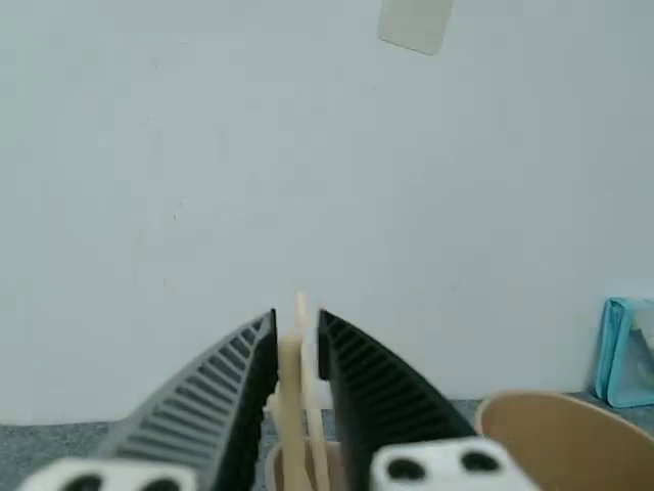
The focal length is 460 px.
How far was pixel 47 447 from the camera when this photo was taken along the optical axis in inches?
13.66

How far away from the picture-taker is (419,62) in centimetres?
35.1

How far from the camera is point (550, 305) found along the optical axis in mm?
448

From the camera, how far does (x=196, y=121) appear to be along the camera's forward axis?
1.088ft

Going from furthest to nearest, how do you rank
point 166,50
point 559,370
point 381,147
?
point 559,370 > point 381,147 > point 166,50

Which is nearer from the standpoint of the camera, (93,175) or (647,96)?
(93,175)

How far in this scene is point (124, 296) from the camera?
0.36 m

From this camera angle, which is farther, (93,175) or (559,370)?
(559,370)

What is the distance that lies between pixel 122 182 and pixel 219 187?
68 millimetres

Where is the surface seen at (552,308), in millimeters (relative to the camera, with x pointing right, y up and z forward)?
(219, -59, 450)

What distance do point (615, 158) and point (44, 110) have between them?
453 mm

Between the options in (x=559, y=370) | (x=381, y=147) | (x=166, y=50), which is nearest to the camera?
(x=166, y=50)

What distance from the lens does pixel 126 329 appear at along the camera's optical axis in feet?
1.23

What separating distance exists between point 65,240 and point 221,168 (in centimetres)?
12.5

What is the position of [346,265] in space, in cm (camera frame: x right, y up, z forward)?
(1.8, -1.6, 39.5)

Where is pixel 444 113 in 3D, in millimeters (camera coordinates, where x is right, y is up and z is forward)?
(94, 106, 367)

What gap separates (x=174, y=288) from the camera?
0.37 meters

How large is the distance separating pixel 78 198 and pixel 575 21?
397mm

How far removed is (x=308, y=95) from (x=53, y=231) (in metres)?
0.21

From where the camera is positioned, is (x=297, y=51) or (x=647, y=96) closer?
(x=297, y=51)

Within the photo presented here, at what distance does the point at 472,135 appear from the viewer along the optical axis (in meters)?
0.38

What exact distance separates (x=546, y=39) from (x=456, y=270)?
0.649 ft

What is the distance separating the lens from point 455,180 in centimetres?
38.7
